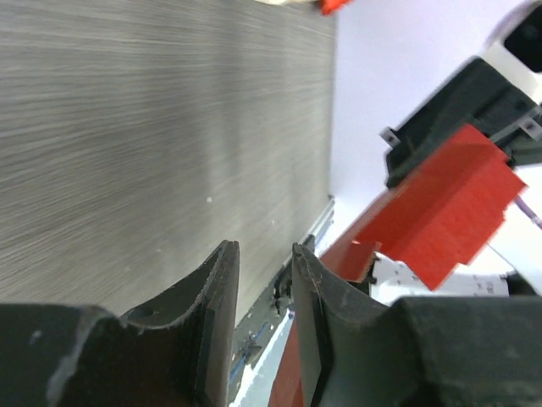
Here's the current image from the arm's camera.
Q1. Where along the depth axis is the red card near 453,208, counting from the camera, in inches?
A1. About 6.0 in from the camera.

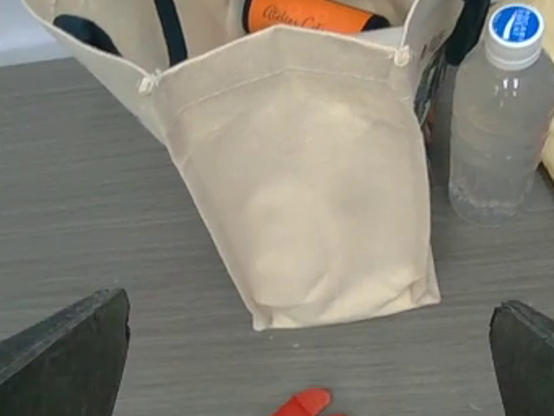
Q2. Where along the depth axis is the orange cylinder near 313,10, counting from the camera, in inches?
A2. About 23.1 in from the camera.

